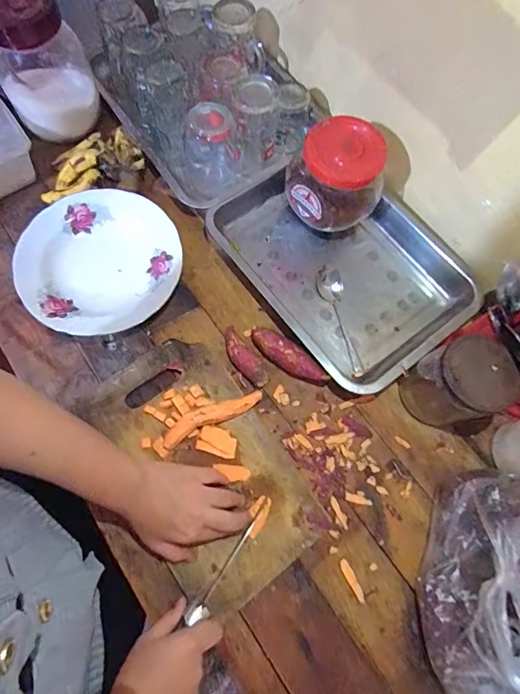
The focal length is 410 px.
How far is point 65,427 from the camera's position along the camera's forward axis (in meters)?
0.35

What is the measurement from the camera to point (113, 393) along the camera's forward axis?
0.53 meters

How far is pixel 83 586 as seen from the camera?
377 millimetres

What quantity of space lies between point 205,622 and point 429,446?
1.079 ft

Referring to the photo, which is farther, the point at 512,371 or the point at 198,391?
the point at 198,391

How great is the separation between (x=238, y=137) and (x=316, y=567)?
57.5cm

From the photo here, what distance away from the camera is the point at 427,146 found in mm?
560

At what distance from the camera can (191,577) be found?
0.48 metres

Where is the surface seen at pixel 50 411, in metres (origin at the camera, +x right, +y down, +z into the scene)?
(-0.179, 0.053, 0.346)

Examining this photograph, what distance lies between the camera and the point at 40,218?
0.55 metres

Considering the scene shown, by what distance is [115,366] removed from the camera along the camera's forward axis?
1.794 feet

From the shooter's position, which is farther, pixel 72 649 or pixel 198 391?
pixel 198 391

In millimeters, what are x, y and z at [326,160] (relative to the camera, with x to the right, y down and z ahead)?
(85, -245, 525)

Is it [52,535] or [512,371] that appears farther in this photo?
[512,371]

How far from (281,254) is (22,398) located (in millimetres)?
410

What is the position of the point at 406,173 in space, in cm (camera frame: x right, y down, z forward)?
(21.4, -26.0, 60.9)

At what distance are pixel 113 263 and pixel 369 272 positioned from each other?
381 mm

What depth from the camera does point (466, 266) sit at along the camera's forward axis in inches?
23.58

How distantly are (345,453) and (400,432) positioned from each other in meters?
0.08

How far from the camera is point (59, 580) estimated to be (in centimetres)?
35.6

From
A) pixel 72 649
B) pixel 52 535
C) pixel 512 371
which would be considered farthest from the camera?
pixel 512 371

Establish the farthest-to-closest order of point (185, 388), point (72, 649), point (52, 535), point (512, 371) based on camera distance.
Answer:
point (185, 388), point (512, 371), point (52, 535), point (72, 649)

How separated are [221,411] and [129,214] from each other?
324 millimetres
